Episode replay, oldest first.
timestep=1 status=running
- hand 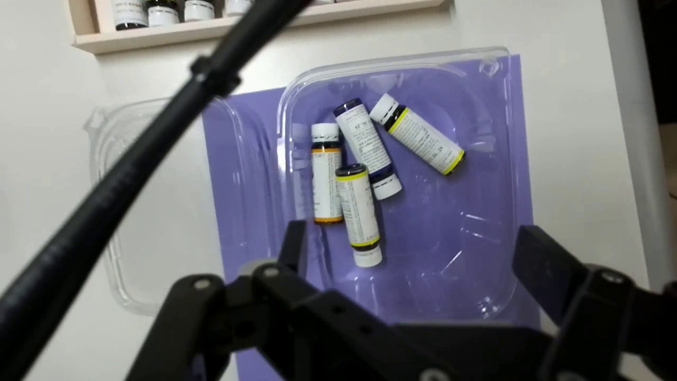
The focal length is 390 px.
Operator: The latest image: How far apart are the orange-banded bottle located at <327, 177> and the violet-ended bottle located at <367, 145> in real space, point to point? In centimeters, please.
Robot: 3.9 cm
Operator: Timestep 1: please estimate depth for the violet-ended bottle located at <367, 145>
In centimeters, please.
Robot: 29.1 cm
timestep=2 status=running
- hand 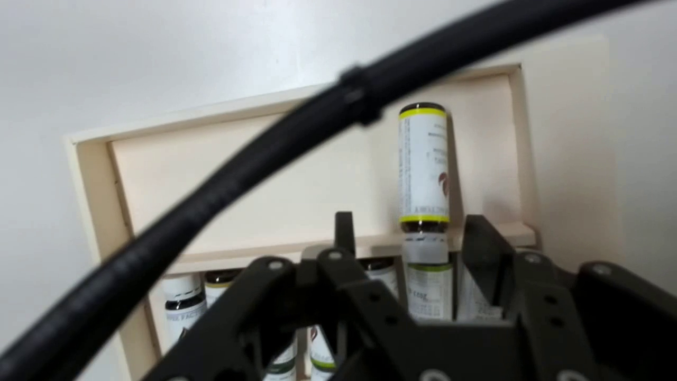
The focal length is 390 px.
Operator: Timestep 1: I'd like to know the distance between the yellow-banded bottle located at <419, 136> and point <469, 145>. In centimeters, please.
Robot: 5.1 cm
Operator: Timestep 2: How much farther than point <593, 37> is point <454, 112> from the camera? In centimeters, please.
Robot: 3.6 cm
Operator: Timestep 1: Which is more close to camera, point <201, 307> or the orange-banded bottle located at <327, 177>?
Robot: Point <201, 307>
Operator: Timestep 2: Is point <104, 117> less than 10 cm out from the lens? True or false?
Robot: False
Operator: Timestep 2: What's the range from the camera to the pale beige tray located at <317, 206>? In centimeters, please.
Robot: 23.1 cm
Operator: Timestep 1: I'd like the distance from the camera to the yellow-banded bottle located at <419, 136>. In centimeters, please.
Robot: 28.9 cm
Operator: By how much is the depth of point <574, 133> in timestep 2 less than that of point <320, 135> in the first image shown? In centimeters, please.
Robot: 11.6 cm
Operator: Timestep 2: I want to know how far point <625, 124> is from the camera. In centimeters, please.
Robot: 19.7 cm
